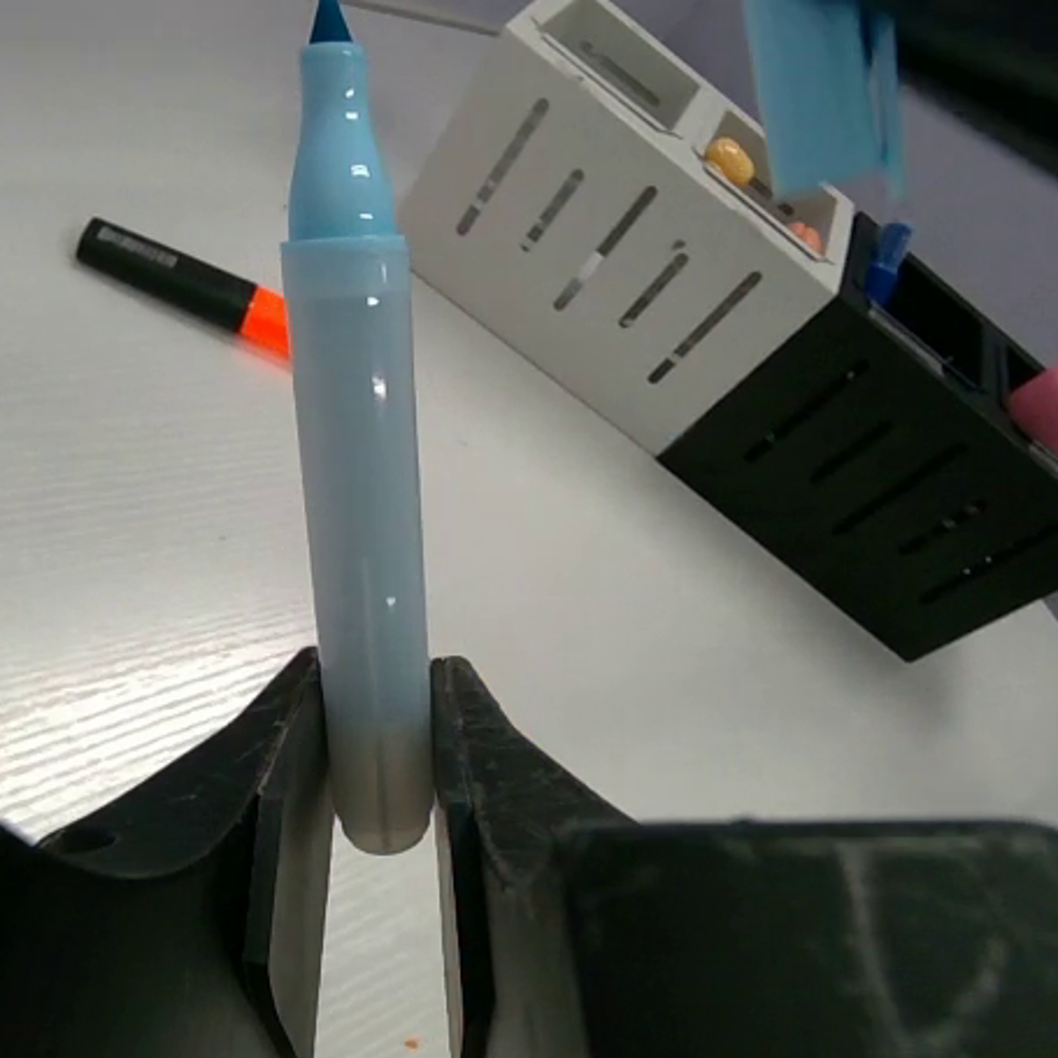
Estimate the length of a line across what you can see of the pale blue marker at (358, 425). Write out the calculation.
Actual span ≈ 1.5 cm
Edge pixels: (297, 429), (416, 423)
Apparent span = √((416 - 297)² + (429 - 423)²) = 119 px
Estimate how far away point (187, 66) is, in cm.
48.2
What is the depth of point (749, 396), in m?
0.453
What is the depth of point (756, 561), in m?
0.496
